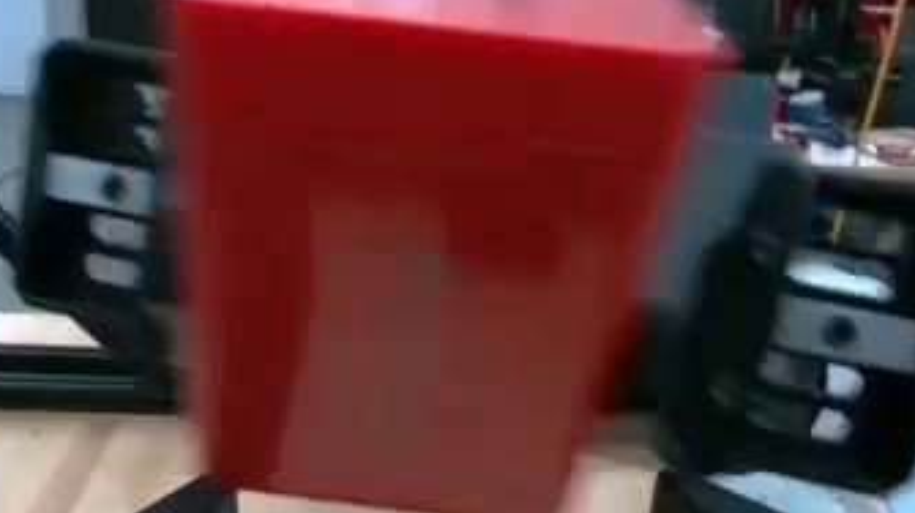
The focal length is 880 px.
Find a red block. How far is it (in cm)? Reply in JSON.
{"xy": [435, 102], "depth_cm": 7.5}
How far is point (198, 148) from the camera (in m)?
0.079
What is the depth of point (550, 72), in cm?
7.3
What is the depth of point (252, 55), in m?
0.074
